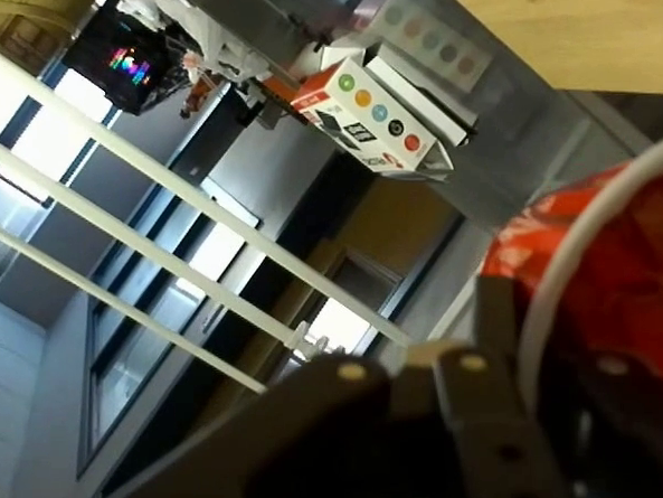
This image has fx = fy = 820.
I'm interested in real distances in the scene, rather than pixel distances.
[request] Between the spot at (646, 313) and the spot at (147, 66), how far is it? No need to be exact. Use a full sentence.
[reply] The actual distance between the spot at (147, 66) and the spot at (646, 313) is close to 3.3 m.
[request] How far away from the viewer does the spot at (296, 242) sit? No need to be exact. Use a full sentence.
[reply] Looking through the camera, the spot at (296, 242) is about 2.1 m away.
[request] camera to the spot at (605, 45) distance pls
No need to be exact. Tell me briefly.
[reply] The depth of the spot at (605, 45) is 0.5 m.
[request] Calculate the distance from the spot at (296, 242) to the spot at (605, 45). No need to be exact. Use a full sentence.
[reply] The real-world distance between the spot at (296, 242) and the spot at (605, 45) is approximately 1.6 m.
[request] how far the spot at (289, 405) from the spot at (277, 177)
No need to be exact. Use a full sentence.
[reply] A straight line from the spot at (289, 405) to the spot at (277, 177) would be 2.2 m long.
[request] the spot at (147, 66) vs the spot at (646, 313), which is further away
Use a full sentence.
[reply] From the camera's viewpoint, the farther of the spot at (147, 66) and the spot at (646, 313) is the spot at (147, 66).
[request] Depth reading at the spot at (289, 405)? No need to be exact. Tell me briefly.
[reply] The depth of the spot at (289, 405) is 0.1 m.
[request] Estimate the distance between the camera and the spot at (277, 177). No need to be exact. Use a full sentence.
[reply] From the lens, the spot at (277, 177) is about 2.3 m away.
